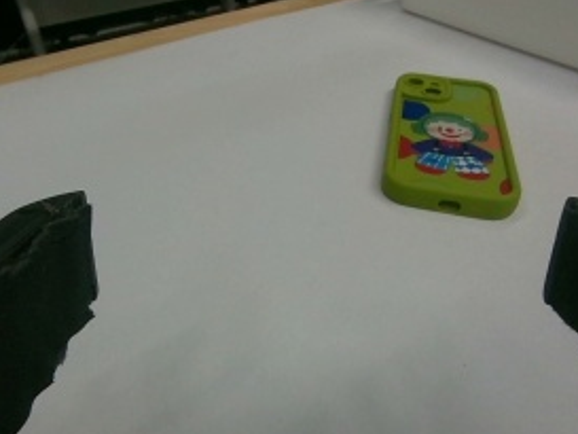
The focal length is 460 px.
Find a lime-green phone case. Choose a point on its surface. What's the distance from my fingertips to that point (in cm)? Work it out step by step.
Where the fingertips would meet: pixel (316, 225), depth ~ 11.4 cm
Lime-green phone case: pixel (449, 168), depth ~ 27.2 cm
Ahead = object depth - fingertip depth = 27.2 - 11.4 = 15.8 cm
Right of the fingertips ~ 9.2 cm
Down from the fingertips ~ -2.3 cm
Straight-line distance = sqrt(ahead**2 + right**2 + down**2) = sqrt(15.8**2 + 9.2**2 + (-2.3)**2) = 18.4 cm
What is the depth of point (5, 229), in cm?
7.5
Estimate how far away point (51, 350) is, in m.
0.076
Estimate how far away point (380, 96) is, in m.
0.363
